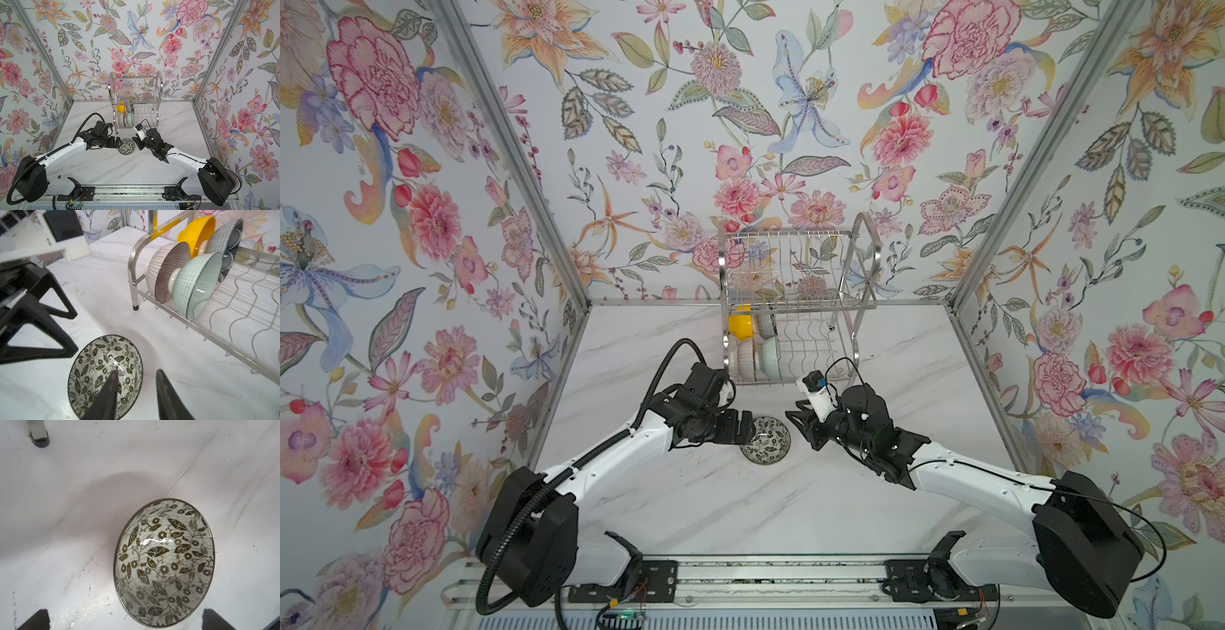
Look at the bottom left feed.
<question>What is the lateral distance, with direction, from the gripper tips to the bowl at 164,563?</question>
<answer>Compared with the fingertips, the bowl at 164,563 sits off to the side by 0.053 meters right.</answer>
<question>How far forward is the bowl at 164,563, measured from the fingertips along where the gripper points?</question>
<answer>The along-axis distance from the fingertips to the bowl at 164,563 works out to 0.108 meters.</answer>
